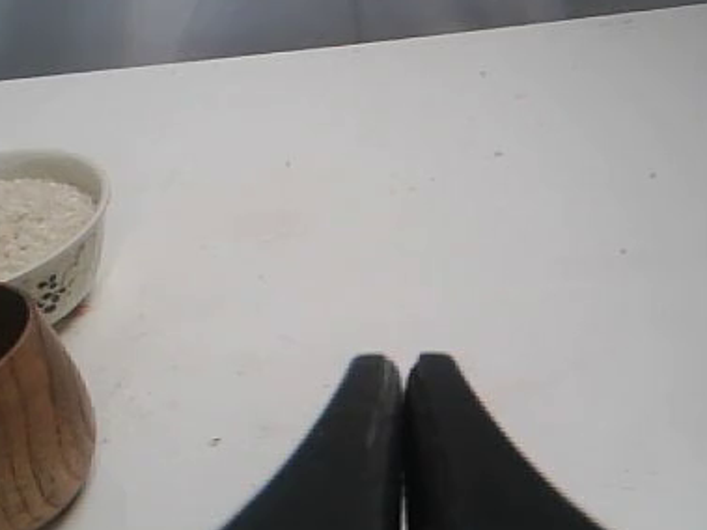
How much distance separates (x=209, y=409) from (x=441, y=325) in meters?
0.11

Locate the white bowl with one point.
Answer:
[75, 269]

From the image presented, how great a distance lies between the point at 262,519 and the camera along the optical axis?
8.3 centimetres

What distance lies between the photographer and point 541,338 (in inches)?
15.49

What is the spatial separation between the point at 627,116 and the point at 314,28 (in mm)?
412

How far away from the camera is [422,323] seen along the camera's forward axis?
1.350 ft

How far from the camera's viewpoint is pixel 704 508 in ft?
1.03

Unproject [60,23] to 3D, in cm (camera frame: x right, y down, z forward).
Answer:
(-28.0, -23.1, 88.5)

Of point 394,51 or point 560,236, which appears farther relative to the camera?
point 394,51

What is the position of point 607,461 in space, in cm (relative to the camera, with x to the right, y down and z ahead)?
(9.2, 7.1, 33.6)

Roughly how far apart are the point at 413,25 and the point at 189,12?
0.698 ft

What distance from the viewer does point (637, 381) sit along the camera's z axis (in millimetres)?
366

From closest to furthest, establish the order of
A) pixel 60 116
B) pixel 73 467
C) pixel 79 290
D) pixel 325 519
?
pixel 325 519 → pixel 73 467 → pixel 79 290 → pixel 60 116

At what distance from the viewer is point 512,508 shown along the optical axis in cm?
8.3

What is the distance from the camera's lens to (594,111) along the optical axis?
1.801 feet

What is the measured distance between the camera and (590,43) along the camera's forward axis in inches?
24.61

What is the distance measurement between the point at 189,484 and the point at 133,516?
2.2cm

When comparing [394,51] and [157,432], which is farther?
[394,51]
